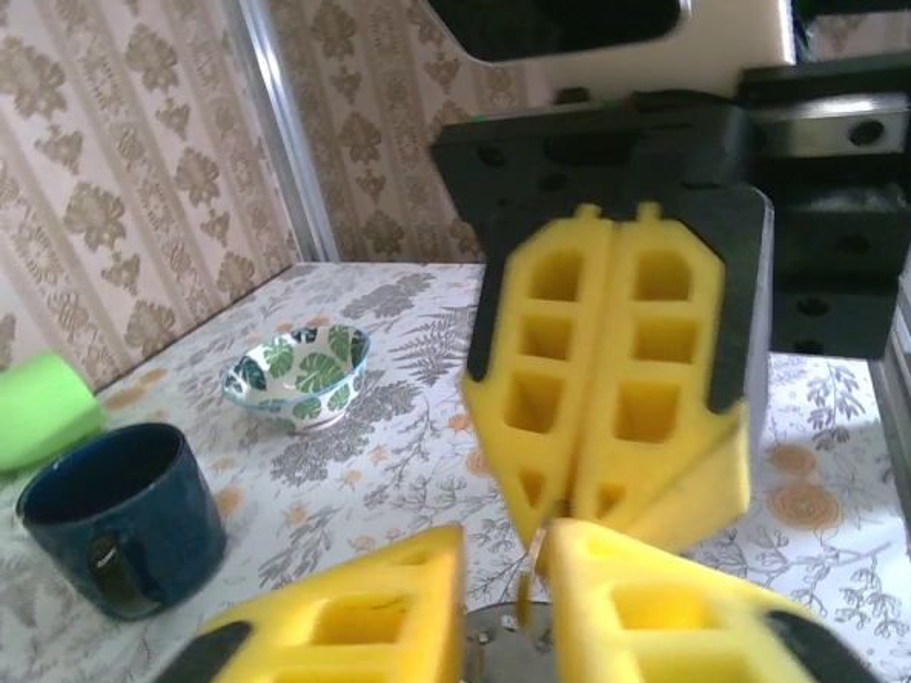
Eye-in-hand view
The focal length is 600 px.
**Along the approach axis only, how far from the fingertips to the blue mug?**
In the gripper's forward direction, the gap from the tips to the blue mug measures 0.170 metres.

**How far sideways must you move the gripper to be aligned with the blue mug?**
The lateral move that lines the hand up with the blue mug is 0.201 metres to the left.

